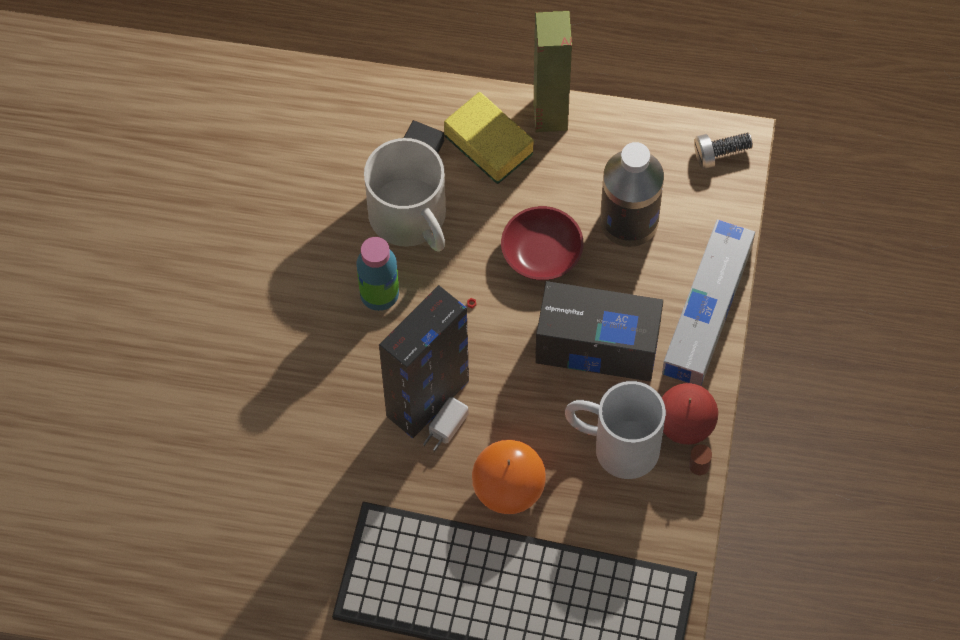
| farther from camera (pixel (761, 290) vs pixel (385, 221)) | pixel (761, 290) |
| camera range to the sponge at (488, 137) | 2.82 m |
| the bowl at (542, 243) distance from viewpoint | 2.80 m |
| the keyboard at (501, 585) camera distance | 2.62 m |
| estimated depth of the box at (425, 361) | 2.57 m |
